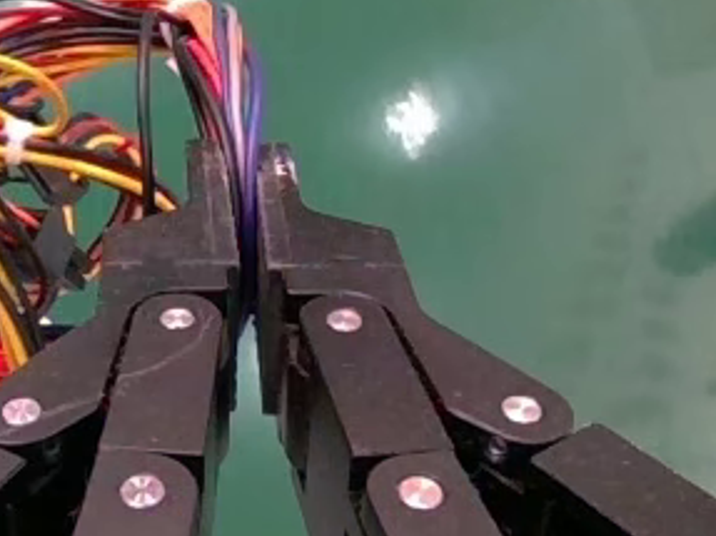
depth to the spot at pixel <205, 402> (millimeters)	102
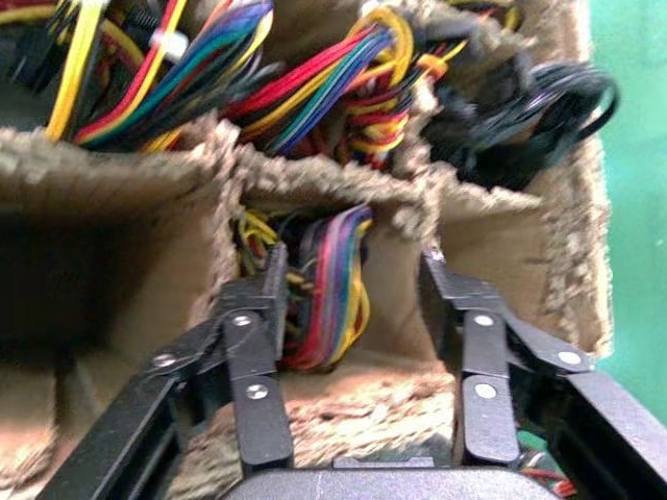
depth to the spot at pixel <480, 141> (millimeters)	207
